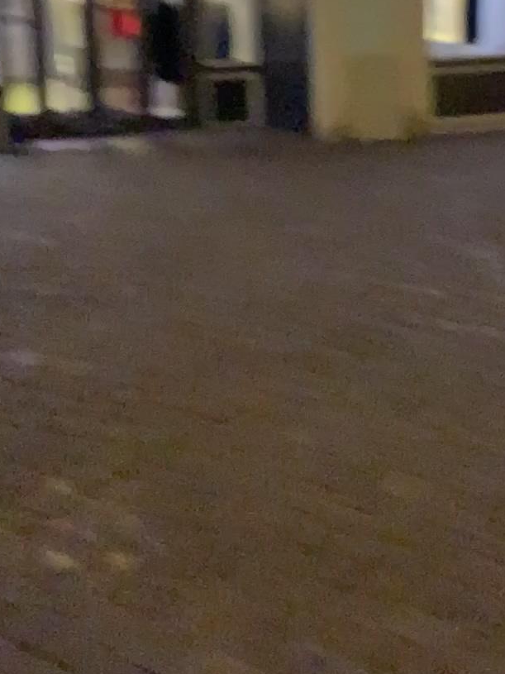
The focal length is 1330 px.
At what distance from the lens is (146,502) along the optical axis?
2.80 metres

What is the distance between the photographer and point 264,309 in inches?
155

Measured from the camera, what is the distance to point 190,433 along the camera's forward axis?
3.11 metres

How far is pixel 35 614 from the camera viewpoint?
7.90ft

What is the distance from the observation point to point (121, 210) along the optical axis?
4894mm

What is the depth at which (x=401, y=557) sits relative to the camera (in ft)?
8.55

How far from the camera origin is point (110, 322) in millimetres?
3780
